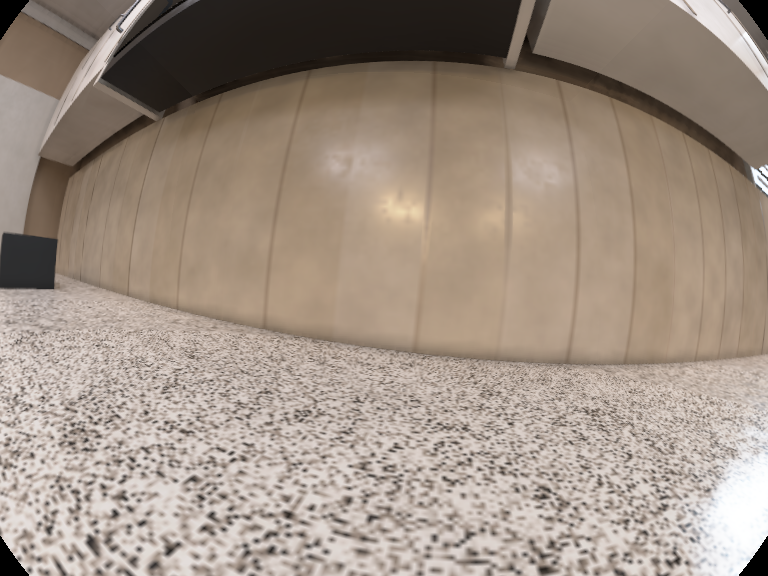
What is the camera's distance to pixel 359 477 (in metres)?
0.162

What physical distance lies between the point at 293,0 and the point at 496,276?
78.8cm

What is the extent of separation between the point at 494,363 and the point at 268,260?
0.564m

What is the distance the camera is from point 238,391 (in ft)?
0.882

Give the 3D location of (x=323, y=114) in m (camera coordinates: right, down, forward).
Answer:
(-0.158, -0.454, 0.611)

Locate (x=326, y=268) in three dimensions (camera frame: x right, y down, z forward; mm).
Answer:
(-128, -43, 602)

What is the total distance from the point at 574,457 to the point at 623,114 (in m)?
0.897

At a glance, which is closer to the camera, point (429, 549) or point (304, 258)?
point (429, 549)

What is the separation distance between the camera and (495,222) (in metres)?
0.543

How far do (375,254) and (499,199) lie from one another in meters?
0.298

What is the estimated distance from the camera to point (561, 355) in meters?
0.514

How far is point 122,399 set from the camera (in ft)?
0.549

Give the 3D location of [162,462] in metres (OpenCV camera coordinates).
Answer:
(-0.153, 0.121, 0.119)

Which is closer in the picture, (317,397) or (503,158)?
(317,397)

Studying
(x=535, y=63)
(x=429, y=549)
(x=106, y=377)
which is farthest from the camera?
(x=535, y=63)

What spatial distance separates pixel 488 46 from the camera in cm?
46.6

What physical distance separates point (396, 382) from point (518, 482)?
9.47 inches

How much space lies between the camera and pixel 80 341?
0.242m

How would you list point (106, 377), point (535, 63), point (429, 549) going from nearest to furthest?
point (429, 549), point (106, 377), point (535, 63)

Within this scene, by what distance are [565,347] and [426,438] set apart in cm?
46.5

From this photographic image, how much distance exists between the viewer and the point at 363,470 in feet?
0.560

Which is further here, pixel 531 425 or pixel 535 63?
pixel 535 63

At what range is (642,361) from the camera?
0.469m
